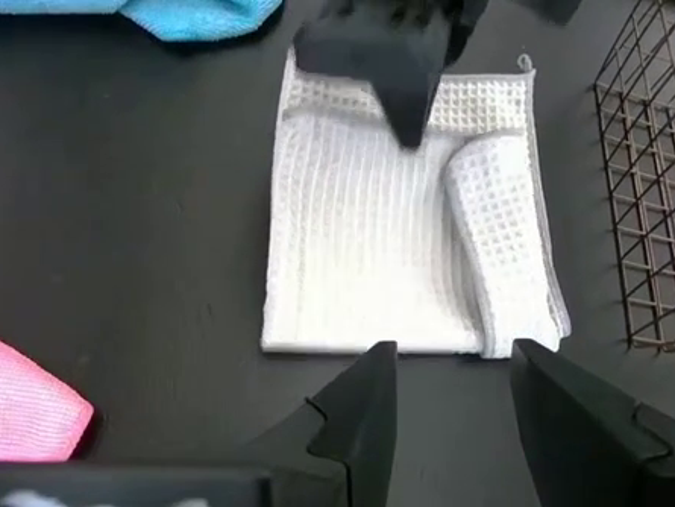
Q1. How much more forward travel do the fingers need to be level with the pink towel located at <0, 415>? Use a full sentence.
A1. Moving straight along its axis, the tool tip reaches the level of the pink towel after 7.0 cm.

Q2. Distance the end effector must still advance to draw even with the cloth located at <411, 249>? Use a full sentence.
A2. Moving straight along its axis, the tool tip reaches the level of the cloth located at <411, 249> after 18.8 cm.

Q3. Does the end effector have to travel left to line up with the pink towel?
A3. Yep.

Q4. How far should you strafe to line up with the cloth located at <411, 249>? Use a full sentence.
A4. The side-to-side move that centers the gripper on the cloth located at <411, 249> is 0.6 cm left.

